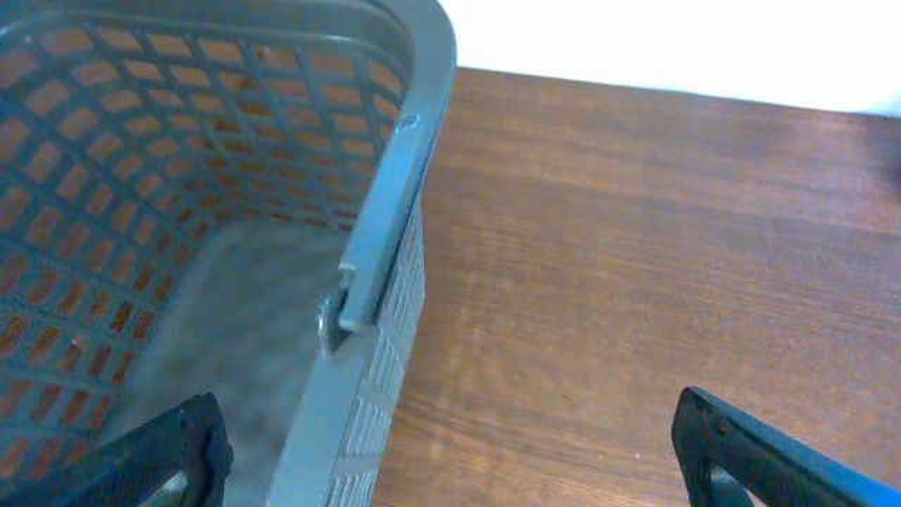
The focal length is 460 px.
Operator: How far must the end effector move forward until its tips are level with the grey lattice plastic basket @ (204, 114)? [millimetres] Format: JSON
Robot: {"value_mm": 280}
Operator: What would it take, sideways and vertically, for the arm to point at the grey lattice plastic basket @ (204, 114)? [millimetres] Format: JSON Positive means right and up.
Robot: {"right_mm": -185, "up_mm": 17}
